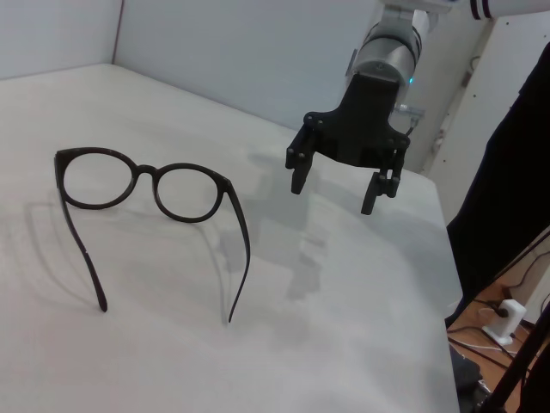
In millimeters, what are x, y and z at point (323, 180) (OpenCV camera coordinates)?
(72, -38, 695)

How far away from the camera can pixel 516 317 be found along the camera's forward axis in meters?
2.126

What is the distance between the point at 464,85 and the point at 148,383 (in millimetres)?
1836

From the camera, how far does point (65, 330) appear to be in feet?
1.020

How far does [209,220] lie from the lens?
49.2cm

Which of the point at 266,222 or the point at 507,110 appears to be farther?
the point at 507,110

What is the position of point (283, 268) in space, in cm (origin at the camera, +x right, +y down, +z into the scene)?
(1.2, 5.1, 45.4)

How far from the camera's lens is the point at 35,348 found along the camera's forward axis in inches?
11.51

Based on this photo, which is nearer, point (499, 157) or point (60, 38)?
point (60, 38)

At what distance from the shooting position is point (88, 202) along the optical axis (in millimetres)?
454

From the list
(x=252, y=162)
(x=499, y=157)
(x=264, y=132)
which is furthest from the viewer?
(x=499, y=157)

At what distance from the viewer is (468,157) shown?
1.928m

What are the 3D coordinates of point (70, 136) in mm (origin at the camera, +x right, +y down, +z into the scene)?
(-216, -78, 571)

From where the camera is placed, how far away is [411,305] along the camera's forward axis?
46.3 centimetres

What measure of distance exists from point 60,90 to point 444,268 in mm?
527

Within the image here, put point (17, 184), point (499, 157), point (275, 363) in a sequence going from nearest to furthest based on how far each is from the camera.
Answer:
point (275, 363) → point (17, 184) → point (499, 157)

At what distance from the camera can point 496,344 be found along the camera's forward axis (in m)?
2.094

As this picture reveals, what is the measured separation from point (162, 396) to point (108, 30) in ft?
2.358

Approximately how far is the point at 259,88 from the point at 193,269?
52.1 centimetres

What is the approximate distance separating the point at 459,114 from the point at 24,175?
171.8 cm

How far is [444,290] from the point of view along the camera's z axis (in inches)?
20.00

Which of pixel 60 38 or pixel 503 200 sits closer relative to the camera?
pixel 60 38

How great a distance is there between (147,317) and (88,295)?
0.041 m
